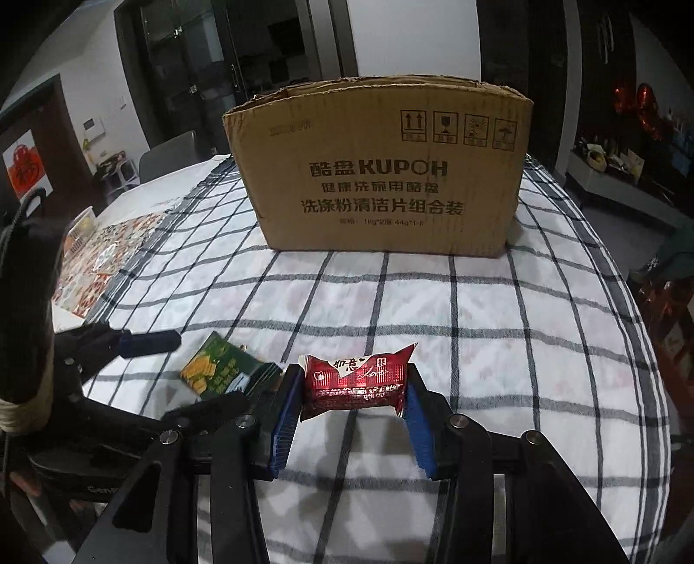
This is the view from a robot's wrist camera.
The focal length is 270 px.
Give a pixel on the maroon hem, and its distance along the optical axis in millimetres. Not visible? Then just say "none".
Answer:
none
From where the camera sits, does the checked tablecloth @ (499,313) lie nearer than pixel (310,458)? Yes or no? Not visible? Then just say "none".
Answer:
no
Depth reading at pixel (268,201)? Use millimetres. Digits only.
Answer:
221
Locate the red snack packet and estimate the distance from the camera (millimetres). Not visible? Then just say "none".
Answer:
(356,380), 106 millimetres
